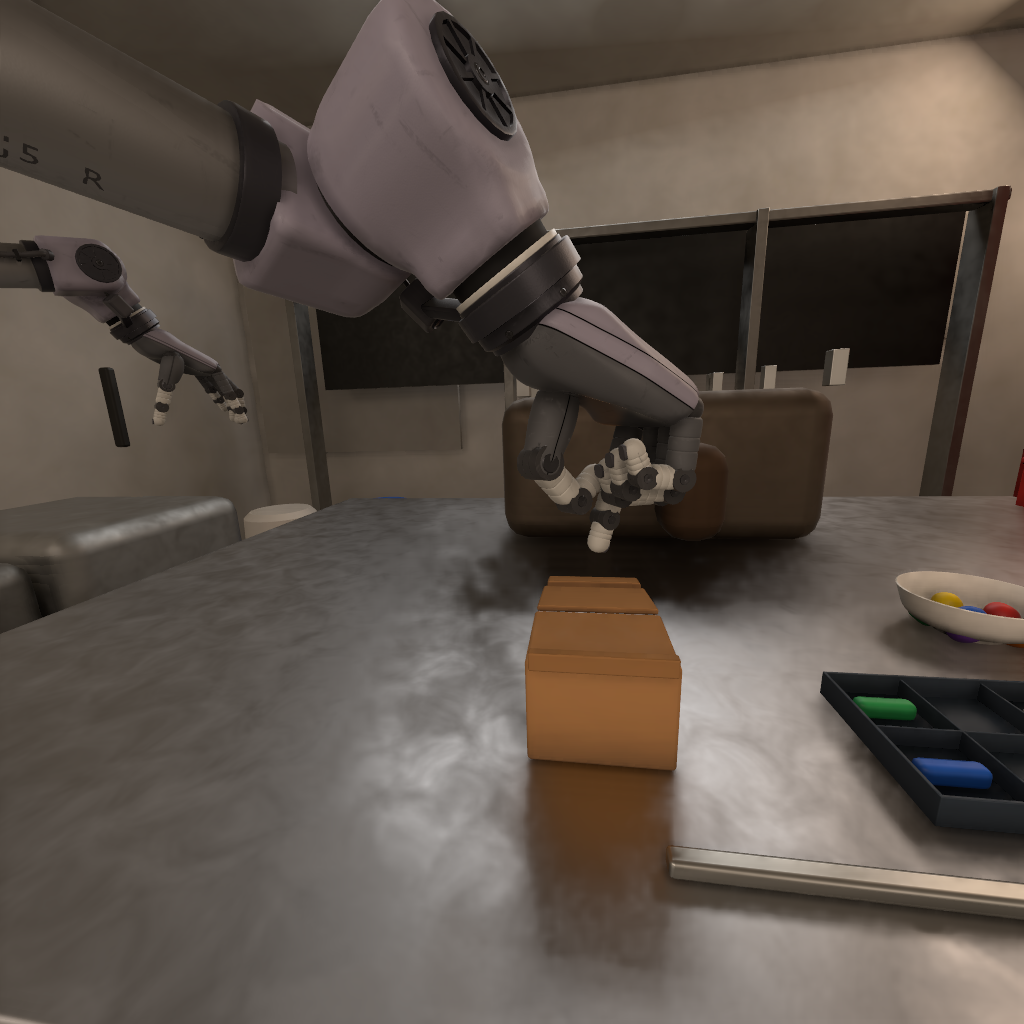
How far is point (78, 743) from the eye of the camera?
437 millimetres

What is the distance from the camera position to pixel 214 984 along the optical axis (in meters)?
0.247

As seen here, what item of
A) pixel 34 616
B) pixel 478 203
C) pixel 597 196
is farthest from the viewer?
pixel 597 196

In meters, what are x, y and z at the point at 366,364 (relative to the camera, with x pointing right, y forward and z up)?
(-0.887, 2.688, 0.899)

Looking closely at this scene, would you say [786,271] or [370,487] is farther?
[370,487]

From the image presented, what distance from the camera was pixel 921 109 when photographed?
2.236m

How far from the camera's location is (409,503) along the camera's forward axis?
1.583 m

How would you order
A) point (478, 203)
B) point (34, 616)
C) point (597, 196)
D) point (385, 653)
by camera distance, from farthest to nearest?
point (597, 196) > point (34, 616) > point (385, 653) > point (478, 203)

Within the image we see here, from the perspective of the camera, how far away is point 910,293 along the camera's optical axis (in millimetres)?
2215

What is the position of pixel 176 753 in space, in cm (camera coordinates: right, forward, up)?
(-32.0, 42.0, -23.0)

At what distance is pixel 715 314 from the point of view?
2.359m

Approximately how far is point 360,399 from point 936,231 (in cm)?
323.3

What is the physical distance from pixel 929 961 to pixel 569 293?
41.0 centimetres

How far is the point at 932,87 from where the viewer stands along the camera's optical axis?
221.1 centimetres

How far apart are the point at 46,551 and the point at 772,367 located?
171.4cm

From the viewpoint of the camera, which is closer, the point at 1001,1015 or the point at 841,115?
the point at 1001,1015

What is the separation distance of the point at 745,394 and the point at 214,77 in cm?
312.3

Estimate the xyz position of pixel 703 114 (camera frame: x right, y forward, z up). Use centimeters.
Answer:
(102.9, 236.9, 213.6)

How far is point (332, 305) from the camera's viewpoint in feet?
0.763

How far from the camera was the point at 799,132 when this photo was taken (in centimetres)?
232.7

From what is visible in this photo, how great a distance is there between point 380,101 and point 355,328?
2.814 m

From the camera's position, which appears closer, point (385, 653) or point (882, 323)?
point (385, 653)

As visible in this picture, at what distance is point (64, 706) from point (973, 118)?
3.967m
